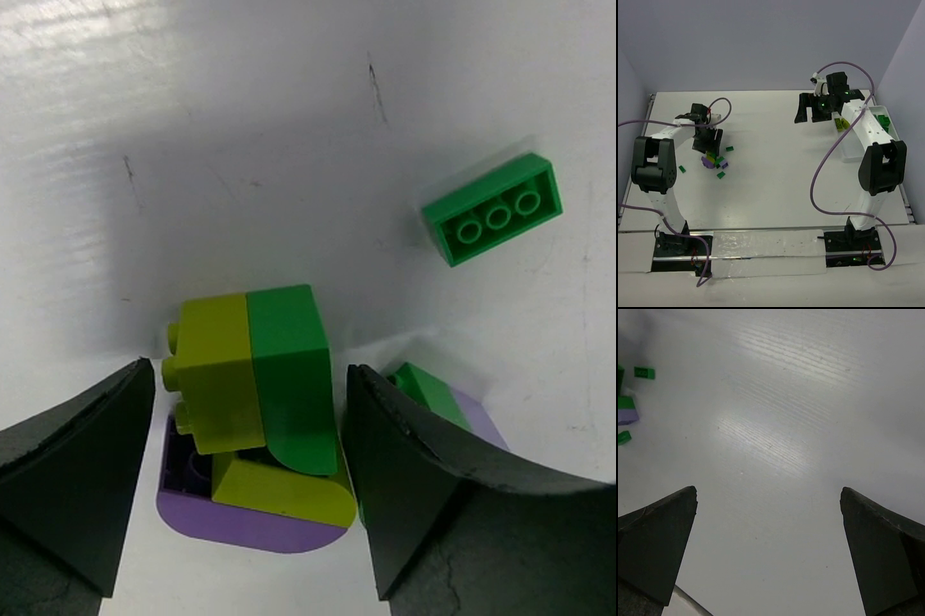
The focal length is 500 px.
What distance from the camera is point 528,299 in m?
0.16

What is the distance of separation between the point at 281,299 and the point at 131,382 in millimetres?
46

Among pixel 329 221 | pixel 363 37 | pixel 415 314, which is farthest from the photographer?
pixel 415 314

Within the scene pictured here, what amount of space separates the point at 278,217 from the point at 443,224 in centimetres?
4.4

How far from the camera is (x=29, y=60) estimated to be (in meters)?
0.11

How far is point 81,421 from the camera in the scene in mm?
93

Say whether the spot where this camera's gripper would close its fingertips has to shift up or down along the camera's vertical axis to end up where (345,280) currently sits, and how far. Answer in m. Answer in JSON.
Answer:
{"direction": "up", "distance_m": 0.027}

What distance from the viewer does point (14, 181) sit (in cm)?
12.0

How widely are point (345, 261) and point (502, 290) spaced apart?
0.05 meters

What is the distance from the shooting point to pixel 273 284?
14.6cm

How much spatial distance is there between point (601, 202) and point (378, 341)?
0.07 metres

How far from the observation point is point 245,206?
0.13 meters

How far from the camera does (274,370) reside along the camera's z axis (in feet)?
0.40

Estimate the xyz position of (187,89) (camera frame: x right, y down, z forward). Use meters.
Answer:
(-0.028, -0.051, 0.116)

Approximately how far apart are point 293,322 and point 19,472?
7.6 cm

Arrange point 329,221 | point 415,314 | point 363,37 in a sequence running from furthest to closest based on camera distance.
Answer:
point 415,314, point 329,221, point 363,37

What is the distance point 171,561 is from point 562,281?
189 millimetres

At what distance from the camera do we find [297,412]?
0.13 metres

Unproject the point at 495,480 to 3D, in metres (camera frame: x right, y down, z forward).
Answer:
(0.025, 0.023, 0.069)

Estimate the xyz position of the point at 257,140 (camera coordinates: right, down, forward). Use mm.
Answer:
(-13, -42, 124)

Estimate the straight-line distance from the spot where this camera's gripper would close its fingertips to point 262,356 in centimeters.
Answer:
2.9

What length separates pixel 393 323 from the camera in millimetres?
160

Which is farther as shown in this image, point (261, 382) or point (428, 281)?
point (428, 281)

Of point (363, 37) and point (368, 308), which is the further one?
point (368, 308)

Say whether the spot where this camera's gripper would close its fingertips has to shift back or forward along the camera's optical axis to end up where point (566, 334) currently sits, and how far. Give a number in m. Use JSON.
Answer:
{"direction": "forward", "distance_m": 0.024}

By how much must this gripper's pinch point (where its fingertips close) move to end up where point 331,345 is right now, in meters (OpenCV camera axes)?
(0.025, -0.007, 0.013)
